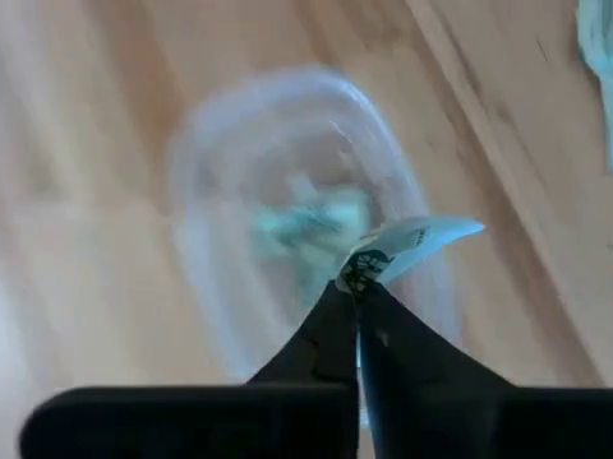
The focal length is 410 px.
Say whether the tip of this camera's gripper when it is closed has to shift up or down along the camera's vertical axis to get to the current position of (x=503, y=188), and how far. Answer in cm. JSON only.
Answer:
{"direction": "up", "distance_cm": 4.0}

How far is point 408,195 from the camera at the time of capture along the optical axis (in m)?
0.21

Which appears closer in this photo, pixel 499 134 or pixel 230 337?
pixel 499 134

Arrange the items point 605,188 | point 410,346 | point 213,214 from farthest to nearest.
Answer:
point 213,214
point 605,188
point 410,346

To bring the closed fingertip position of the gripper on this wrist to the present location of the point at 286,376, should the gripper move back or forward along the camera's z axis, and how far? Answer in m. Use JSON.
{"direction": "back", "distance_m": 0.049}

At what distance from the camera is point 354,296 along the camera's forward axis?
97mm

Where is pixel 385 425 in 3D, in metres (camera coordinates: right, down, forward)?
(0.015, 0.036, 0.075)

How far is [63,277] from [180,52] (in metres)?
0.15

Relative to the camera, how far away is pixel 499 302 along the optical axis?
19.7 centimetres

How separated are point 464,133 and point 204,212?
14.4cm

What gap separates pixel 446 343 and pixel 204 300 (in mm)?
179

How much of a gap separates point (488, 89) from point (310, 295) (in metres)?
0.14

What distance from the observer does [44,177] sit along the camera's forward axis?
0.26 metres

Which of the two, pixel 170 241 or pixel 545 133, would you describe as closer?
pixel 545 133

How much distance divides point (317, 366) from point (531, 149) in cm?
18.3

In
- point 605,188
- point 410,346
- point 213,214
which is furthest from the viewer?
point 213,214

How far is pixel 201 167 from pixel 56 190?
9.5 cm

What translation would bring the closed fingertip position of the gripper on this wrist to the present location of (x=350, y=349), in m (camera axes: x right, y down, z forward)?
(-0.007, 0.000, -0.039)

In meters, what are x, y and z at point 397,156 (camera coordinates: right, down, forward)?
(0.047, -0.038, 0.211)

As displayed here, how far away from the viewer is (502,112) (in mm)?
201

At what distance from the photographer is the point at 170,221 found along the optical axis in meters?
0.24

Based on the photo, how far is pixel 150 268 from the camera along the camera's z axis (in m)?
0.24

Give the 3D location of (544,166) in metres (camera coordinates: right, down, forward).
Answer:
(0.116, -0.031, 0.196)

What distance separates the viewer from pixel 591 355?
18.7 centimetres

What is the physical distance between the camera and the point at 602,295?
18.7cm

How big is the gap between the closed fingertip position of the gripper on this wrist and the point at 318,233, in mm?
108
